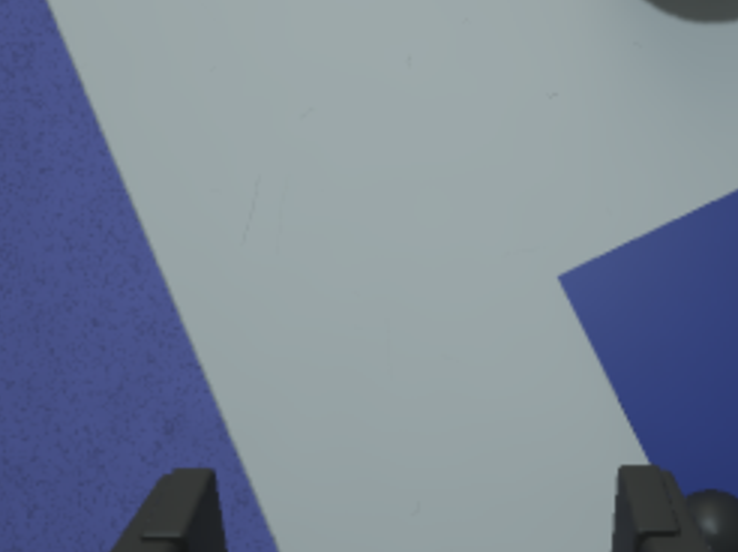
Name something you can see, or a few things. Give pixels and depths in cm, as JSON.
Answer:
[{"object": "ball", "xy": [727, 529], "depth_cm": 35.9}]

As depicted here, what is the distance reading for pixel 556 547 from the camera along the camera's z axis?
1.354 ft

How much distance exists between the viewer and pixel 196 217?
500mm

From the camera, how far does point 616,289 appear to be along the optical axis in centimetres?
43.6

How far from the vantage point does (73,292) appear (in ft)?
4.23

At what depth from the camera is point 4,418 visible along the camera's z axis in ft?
4.16

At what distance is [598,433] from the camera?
1.383 feet

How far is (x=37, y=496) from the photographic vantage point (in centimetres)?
122.7

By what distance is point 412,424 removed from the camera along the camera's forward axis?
444 millimetres
